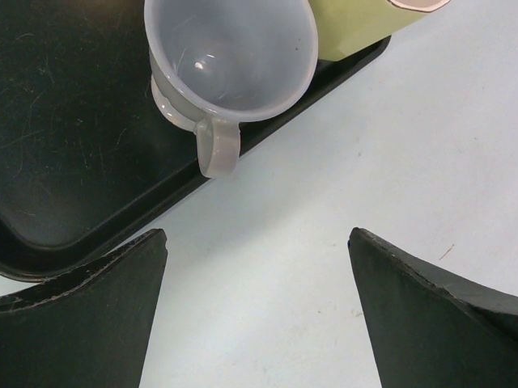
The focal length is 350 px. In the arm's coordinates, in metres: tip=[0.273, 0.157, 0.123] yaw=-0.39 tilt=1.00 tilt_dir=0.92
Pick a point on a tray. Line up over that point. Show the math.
Tray: pixel (54, 162)
Going straight down, the gripper lands at: (201, 228)
Error right in the picture ≈ -0.094 m
Error up in the picture ≈ 0.042 m
Picture right, in the arm's axes = (cos(yaw), sin(yaw)) = (cos(-0.39), sin(-0.39)) = (0.925, -0.380)
Picture up, in the arm's axes = (-sin(yaw), cos(yaw)) = (0.380, 0.925)
Move = error right × picture right + error up × picture up = -0.094 × (0.925, -0.380) + 0.042 × (0.380, 0.925) = (-0.071, 0.075) m
Goal = tip + move = (0.273, 0.157) + (-0.071, 0.075) = (0.202, 0.232) m
Length of the move = √((-0.071)² + 0.075²) = 0.103 m
Lined up to begin with (within 0.02 m)? 0.103 ≥ 0.02, so no
